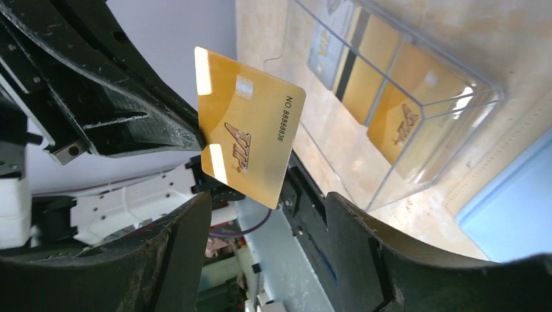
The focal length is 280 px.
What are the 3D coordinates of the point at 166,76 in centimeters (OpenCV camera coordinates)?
(-26.0, -19.5, 66.8)

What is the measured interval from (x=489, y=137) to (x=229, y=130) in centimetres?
15.4

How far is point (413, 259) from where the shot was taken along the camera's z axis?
0.216 ft

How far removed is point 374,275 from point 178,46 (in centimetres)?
67.2

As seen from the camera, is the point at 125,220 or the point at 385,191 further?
the point at 125,220

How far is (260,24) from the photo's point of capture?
1.505ft

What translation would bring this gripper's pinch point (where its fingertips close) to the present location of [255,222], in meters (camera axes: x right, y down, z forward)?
(-0.057, 0.169, 0.674)

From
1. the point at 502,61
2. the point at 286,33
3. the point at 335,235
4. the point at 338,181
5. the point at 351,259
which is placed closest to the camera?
the point at 351,259

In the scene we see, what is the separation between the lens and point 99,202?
0.43 meters

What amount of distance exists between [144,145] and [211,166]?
0.05 meters

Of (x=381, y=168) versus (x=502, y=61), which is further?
(x=381, y=168)

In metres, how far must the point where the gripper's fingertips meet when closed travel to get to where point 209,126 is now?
0.05

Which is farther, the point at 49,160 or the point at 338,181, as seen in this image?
the point at 49,160

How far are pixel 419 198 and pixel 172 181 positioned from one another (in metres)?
0.36

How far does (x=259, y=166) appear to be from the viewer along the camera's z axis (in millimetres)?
148

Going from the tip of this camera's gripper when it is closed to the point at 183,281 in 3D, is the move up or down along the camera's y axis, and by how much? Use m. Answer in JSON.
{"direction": "down", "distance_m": 0.024}

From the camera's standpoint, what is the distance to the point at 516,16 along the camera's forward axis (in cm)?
14.2

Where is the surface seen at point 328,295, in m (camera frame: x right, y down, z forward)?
(0.080, 0.211, 0.430)

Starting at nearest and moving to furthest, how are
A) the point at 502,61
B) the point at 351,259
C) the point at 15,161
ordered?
the point at 351,259
the point at 502,61
the point at 15,161

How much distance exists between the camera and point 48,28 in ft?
0.46

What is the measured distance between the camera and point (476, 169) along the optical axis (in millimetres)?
179

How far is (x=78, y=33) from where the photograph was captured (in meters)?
0.15

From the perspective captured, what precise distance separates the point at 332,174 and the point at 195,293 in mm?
261

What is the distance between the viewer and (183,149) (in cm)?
16.5

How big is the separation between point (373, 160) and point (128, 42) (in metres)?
0.22

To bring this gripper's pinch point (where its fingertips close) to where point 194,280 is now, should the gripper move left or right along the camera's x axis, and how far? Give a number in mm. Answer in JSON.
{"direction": "left", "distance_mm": 29}

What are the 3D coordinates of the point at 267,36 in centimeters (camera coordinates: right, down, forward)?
(-1.4, -19.4, 44.7)
